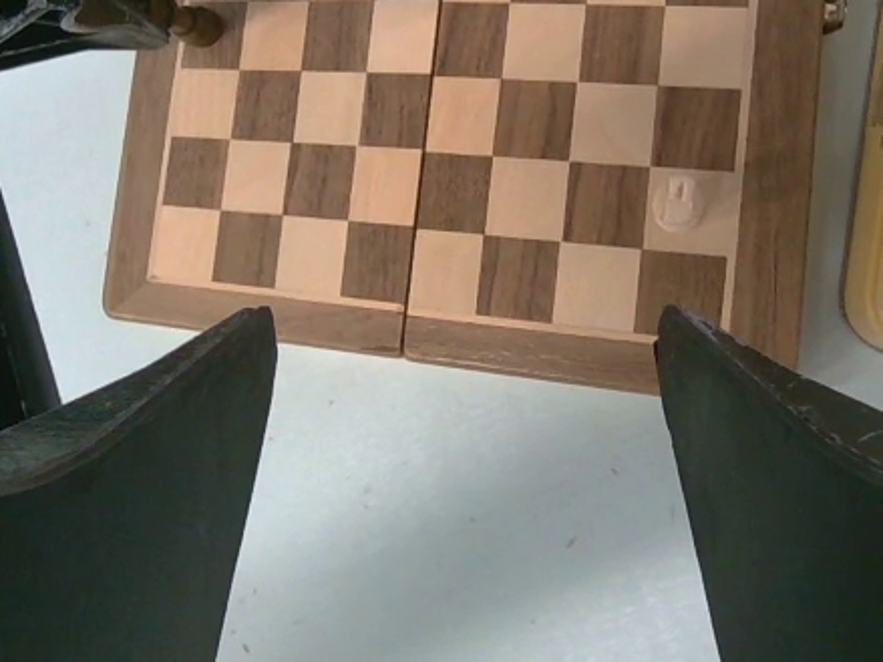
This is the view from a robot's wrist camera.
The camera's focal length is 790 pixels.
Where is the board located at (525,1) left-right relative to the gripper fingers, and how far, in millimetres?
Right 23 millimetres

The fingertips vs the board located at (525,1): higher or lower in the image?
Lower

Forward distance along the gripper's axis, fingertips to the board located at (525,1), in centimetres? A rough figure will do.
Approximately 18 centimetres

